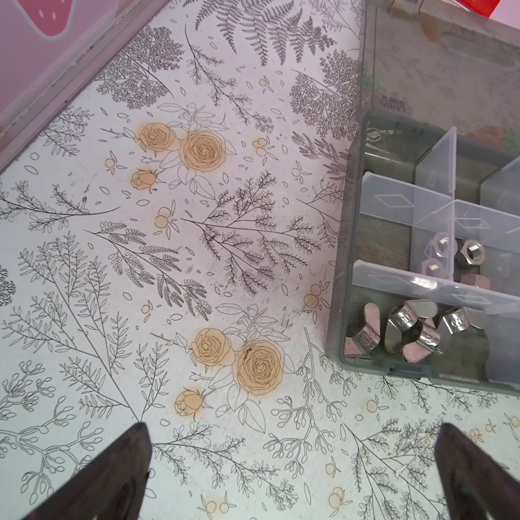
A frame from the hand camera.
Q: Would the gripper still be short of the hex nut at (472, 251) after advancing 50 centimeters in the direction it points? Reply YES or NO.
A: NO
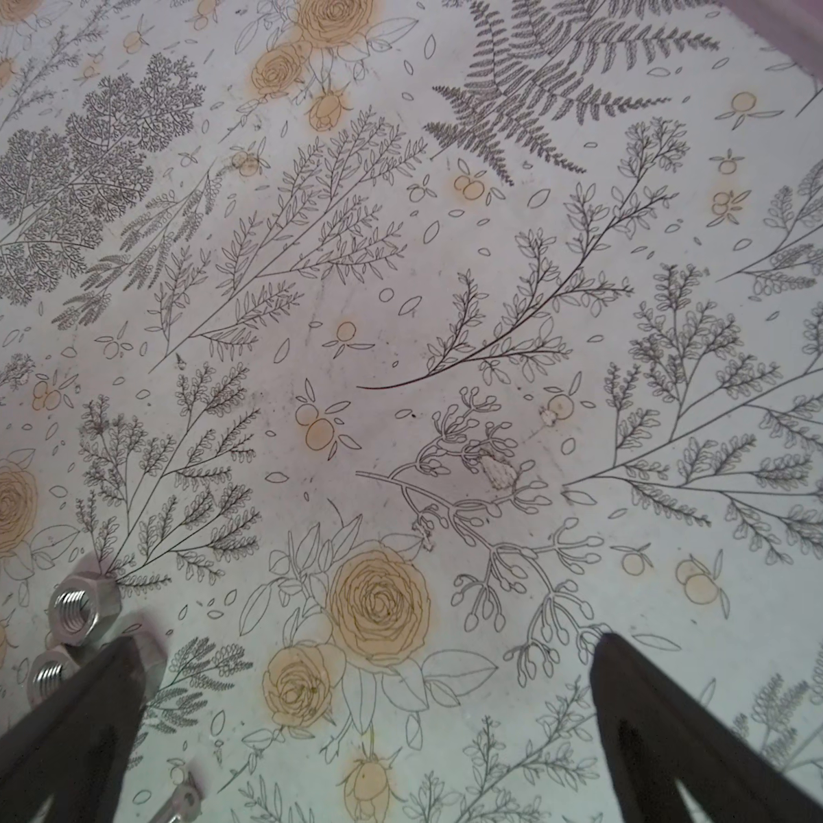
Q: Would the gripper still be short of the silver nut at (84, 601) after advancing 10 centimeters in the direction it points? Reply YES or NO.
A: NO
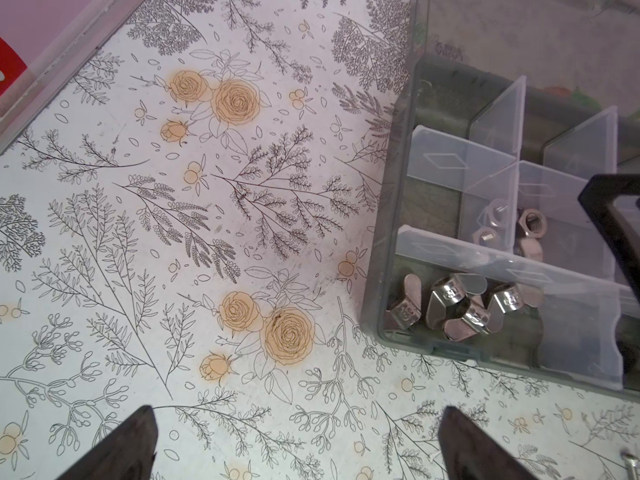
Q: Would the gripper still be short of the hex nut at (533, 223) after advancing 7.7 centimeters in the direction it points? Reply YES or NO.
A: YES
